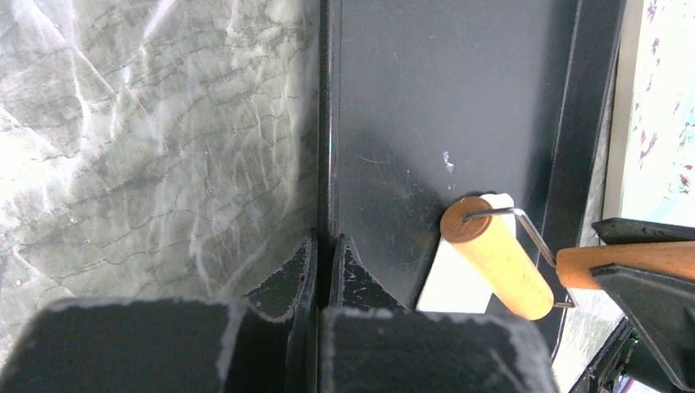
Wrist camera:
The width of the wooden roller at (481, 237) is 28 mm.
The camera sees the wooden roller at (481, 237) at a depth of 182 mm.
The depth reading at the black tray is 195 mm.
